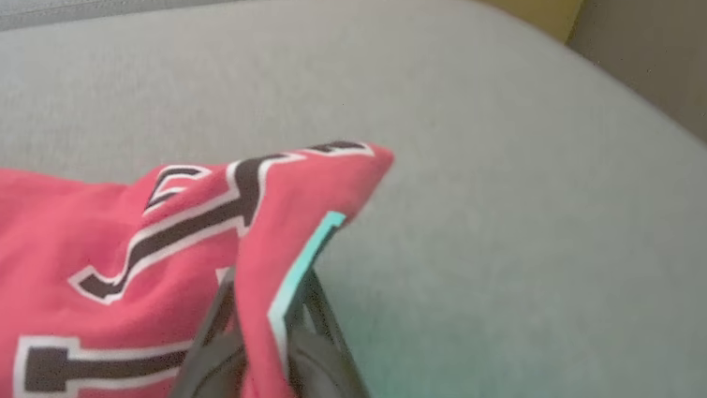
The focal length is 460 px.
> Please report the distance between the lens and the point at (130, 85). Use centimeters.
23.9
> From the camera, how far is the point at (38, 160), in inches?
7.2
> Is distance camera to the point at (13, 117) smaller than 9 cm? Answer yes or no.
no
